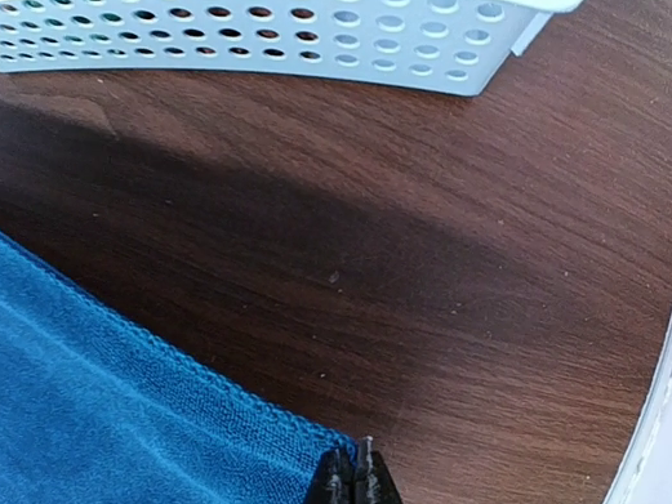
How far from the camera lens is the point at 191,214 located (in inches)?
7.12

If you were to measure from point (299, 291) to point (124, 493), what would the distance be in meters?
0.132

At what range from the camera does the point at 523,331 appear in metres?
0.173

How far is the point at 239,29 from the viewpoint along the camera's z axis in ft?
0.470

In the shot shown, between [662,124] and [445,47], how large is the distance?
0.143 meters

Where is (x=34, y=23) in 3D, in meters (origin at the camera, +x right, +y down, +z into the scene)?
(-0.128, -0.094, 0.136)

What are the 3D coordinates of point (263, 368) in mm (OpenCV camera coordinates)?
(-30, 48, 174)

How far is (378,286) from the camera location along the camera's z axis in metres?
0.176

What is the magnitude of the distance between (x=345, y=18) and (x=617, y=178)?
148 millimetres

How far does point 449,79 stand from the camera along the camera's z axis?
0.540 feet

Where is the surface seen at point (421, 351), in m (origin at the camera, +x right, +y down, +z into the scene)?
(0.035, 0.041, 0.174)

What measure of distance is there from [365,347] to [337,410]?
0.095 feet

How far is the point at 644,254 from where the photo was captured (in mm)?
175

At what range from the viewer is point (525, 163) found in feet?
0.592

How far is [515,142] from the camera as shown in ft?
0.595

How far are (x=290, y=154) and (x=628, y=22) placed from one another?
208 mm

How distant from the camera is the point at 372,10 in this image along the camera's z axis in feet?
0.404

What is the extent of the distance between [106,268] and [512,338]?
18.1 centimetres
